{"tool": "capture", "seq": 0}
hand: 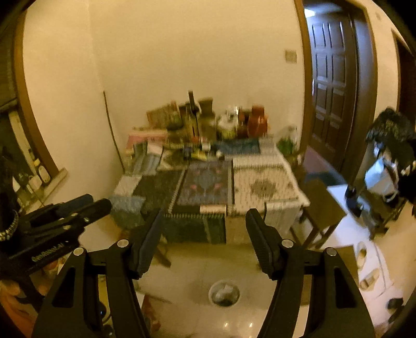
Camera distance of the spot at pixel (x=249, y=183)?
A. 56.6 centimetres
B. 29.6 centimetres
A. 56.6 centimetres
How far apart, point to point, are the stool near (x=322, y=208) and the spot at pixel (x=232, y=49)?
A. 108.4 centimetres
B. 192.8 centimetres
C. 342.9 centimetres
A. 108.4 centimetres
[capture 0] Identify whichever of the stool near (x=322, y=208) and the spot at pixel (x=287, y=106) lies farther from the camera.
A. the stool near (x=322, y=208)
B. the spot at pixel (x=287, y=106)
B. the spot at pixel (x=287, y=106)
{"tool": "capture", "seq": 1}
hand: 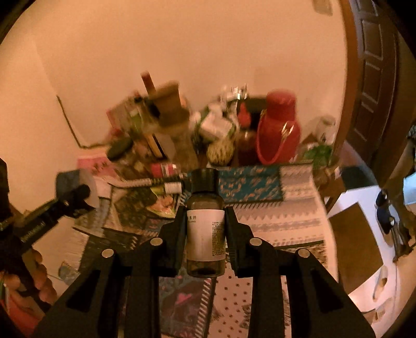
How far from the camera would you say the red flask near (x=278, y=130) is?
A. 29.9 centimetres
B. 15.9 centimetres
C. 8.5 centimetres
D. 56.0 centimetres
A. 29.9 centimetres
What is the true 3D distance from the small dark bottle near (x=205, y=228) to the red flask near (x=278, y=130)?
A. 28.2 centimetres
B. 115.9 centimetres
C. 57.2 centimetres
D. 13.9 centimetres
A. 28.2 centimetres
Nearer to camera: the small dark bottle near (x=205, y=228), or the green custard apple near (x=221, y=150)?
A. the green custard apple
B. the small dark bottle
B. the small dark bottle
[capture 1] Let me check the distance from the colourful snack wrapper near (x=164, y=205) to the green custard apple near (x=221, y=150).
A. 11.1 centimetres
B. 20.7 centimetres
B. 20.7 centimetres
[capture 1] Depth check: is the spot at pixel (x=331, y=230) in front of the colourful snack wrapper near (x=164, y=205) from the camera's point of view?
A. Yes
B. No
A. Yes
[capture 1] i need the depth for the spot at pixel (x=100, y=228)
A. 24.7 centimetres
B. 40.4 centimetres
B. 40.4 centimetres
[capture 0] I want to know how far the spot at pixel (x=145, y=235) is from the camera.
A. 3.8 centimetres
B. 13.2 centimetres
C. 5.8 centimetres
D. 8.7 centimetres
D. 8.7 centimetres
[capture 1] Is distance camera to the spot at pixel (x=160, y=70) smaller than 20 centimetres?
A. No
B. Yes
A. No
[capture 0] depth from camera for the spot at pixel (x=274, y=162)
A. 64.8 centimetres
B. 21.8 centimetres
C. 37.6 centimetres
A. 64.8 centimetres
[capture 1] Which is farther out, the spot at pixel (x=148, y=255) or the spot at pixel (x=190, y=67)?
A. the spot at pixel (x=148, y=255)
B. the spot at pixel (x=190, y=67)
B. the spot at pixel (x=190, y=67)
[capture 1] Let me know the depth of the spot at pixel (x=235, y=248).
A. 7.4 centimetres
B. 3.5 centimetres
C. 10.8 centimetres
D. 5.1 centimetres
A. 7.4 centimetres
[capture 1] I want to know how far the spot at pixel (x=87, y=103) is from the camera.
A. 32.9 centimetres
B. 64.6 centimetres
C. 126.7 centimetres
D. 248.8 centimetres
B. 64.6 centimetres
